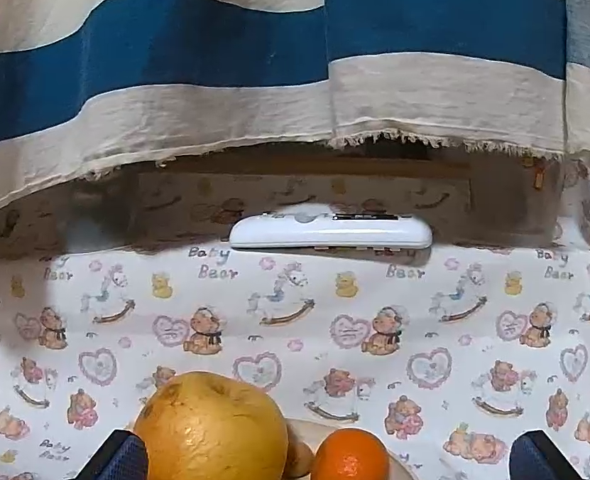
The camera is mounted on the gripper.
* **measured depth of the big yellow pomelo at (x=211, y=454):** 19.1 cm
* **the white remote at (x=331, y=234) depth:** 29.3 cm
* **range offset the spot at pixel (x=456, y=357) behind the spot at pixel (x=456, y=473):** 4.6 cm
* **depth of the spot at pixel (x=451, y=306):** 30.6 cm
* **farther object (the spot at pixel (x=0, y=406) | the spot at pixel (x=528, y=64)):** The spot at pixel (x=0, y=406)
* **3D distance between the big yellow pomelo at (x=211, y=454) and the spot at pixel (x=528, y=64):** 28.3 cm
